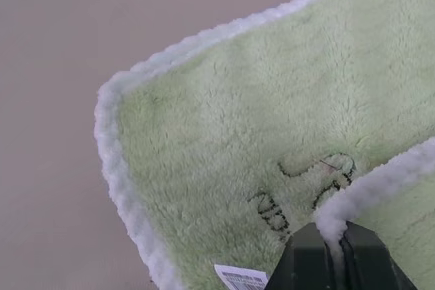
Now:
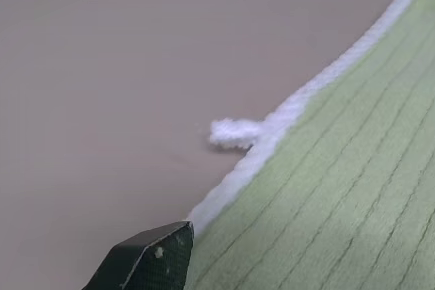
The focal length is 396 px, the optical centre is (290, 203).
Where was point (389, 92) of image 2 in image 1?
out of view
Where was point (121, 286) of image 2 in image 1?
on the gripper
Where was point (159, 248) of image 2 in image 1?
on the gripper
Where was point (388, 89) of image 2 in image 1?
out of view
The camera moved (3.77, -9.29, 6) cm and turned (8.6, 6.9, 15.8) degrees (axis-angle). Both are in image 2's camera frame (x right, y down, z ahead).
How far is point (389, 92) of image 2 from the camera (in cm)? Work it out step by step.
Same point in image 1: out of view, so can't triangulate
Depth ≈ 21.8 cm
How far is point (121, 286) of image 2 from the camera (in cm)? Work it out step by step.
Same point in image 1: it moves with the camera, so can't triangulate
Depth ≈ 6.4 cm
